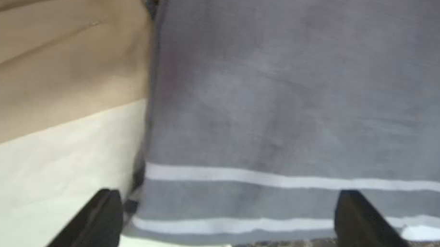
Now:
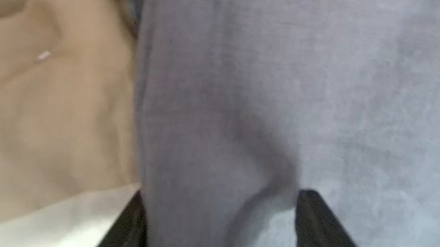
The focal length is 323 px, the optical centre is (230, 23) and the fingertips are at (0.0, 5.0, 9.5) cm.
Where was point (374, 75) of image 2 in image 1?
[292, 38]
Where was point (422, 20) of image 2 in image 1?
[318, 8]
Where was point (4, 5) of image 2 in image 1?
out of view
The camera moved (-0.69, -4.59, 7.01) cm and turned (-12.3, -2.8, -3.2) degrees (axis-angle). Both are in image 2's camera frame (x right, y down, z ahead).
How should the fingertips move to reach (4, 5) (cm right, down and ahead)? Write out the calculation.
Match in image 1: out of view, so can't triangulate
Depth: about 8.1 cm
Right of the camera = (x - centre x) * depth / focal length = (4 - 230) * 8.1 / 323 = -5.7 cm
Down from the camera = (y - centre y) * depth / focal length = (5 - 23) * 8.1 / 323 = -0.5 cm
From the fingertips = (right, down, depth) - fingertips = (-5.7, -0.5, 8.1) - (0.0, 5.0, 9.5) = (-5.7, -5.5, -1.4) cm
Between the fingers? no
